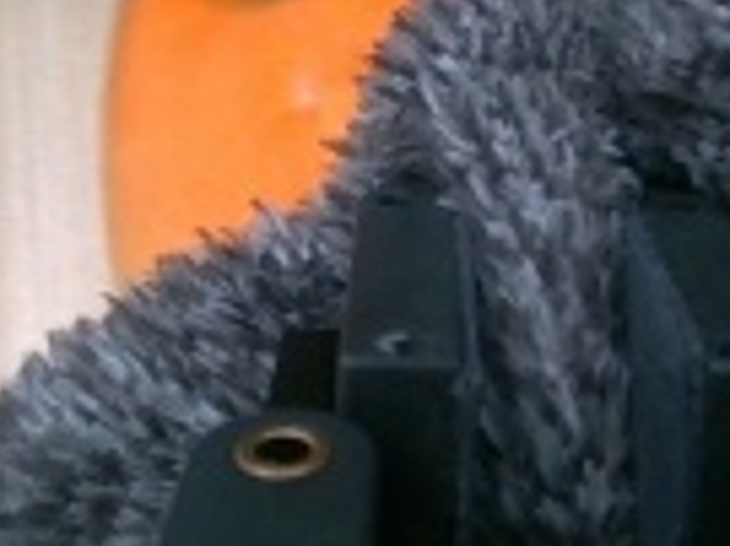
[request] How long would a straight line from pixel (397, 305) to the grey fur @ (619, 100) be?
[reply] roughly 1.1 in
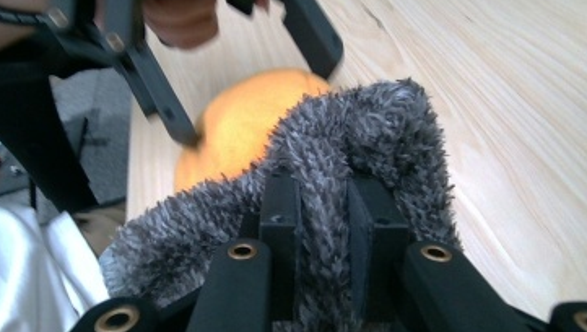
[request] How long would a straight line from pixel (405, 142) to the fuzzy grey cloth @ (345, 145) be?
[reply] roughly 0.6 in
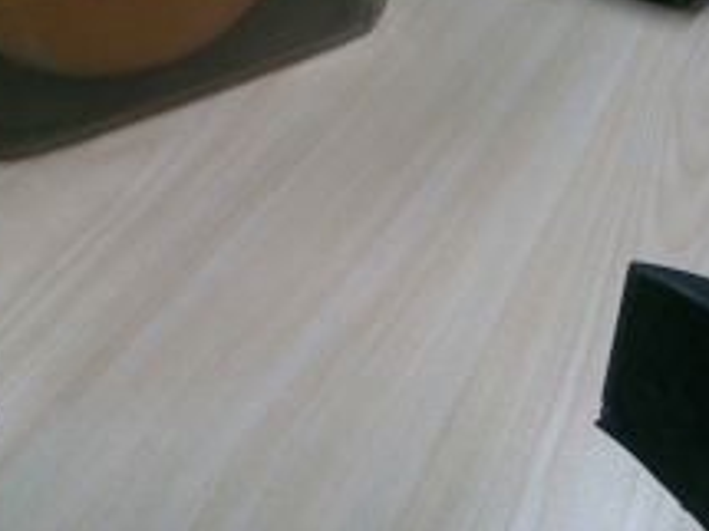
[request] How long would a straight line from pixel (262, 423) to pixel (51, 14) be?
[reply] roughly 5.4 in
